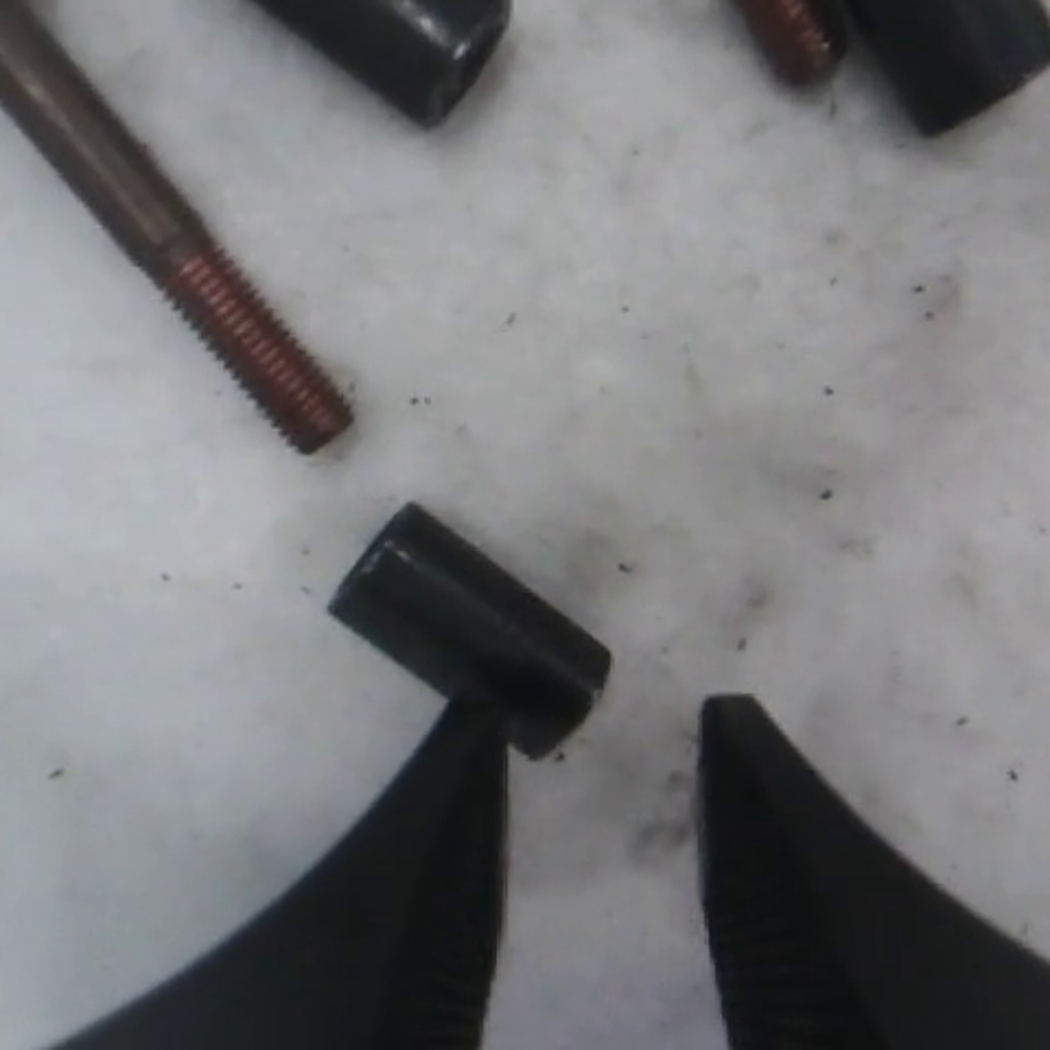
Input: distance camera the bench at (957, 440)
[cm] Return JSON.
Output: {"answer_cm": 14.2}
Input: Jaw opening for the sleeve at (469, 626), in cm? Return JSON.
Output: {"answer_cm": 1.7}
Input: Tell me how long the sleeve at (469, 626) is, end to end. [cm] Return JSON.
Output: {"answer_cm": 3.4}
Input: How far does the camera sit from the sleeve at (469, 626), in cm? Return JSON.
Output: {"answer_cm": 13.2}
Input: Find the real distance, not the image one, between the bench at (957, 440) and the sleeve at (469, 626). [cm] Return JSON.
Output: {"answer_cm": 6.8}
